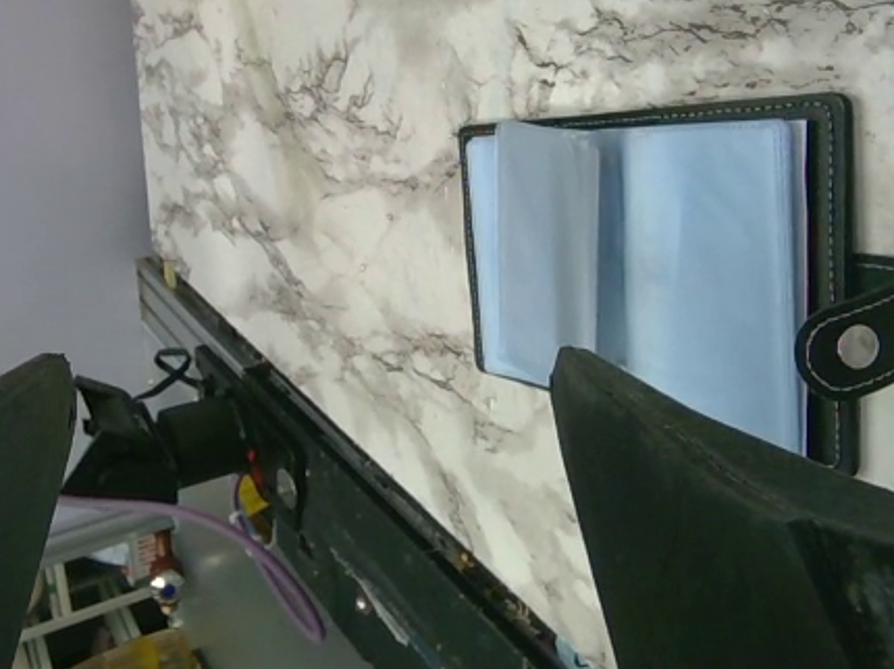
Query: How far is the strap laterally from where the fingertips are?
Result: 0.124 m to the right
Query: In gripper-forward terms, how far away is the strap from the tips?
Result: 0.022 m
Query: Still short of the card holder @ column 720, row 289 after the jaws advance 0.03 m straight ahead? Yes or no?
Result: Yes
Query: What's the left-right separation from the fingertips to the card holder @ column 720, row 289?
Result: 0.115 m to the right
